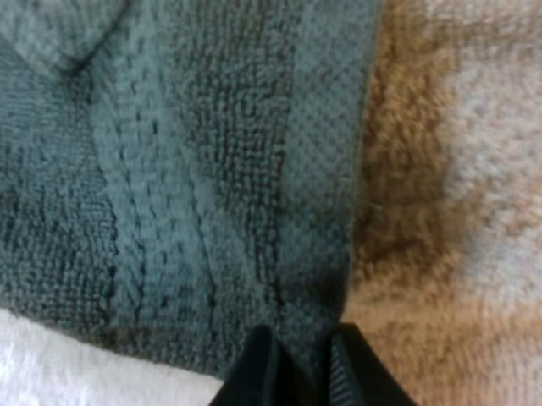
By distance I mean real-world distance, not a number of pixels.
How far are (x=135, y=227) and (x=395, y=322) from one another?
7.4 cm

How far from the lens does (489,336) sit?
0.137 m

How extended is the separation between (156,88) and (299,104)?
37mm

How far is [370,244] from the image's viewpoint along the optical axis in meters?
0.134

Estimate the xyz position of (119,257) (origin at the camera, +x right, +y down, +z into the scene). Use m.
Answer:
(-0.043, 0.013, 0.141)

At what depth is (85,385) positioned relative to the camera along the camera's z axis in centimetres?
15.8

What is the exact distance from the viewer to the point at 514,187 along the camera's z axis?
130 millimetres

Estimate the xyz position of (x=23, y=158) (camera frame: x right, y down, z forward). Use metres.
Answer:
(-0.068, -0.014, 0.139)

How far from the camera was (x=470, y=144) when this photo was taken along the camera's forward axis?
0.126 m

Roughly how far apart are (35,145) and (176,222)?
4.3 centimetres

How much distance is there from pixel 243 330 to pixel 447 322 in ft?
0.177

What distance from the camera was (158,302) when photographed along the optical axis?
14.1cm

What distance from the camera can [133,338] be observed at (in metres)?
0.143

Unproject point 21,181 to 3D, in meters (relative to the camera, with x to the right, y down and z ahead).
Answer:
(-0.069, -0.008, 0.140)

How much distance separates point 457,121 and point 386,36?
2.7cm

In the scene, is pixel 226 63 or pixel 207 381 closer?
pixel 226 63

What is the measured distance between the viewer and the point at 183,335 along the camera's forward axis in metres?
0.141

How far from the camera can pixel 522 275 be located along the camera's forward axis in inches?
5.39

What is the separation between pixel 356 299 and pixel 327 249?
0.073ft
